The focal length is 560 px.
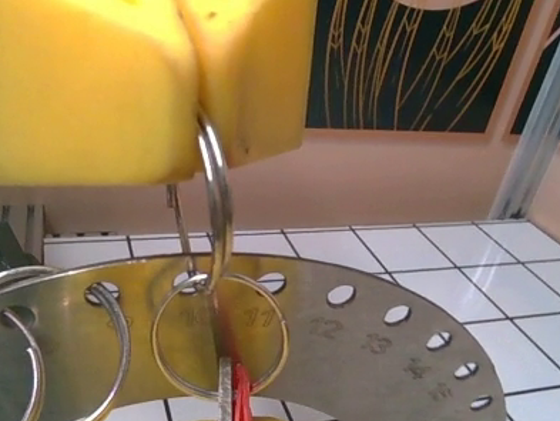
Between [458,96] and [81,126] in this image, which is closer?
[81,126]

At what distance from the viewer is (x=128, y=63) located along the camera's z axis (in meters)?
0.057

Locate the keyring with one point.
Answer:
[285,331]

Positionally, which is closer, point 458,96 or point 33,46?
point 33,46

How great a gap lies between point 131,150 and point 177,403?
436 millimetres

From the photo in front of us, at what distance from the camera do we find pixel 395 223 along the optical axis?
0.890 m

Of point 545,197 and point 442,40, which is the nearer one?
point 442,40

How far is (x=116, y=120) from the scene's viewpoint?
0.199 ft

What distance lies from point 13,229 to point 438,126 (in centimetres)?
59.4

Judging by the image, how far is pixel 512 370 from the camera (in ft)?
1.877

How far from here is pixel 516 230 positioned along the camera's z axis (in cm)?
85.4

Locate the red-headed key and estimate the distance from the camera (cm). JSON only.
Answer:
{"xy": [240, 417], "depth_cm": 7.7}

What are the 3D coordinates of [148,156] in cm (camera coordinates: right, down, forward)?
(-1.4, -0.6, 6.1)

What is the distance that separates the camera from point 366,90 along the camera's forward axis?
77.4 cm

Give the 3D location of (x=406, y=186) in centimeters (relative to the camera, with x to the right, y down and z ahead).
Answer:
(18.7, -3.5, 86.7)

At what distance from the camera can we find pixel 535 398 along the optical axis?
0.542 meters

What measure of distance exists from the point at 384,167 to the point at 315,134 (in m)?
0.126

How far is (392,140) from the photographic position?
2.704 ft

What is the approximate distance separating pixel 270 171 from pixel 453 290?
0.278 metres

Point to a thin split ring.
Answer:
(214, 190)
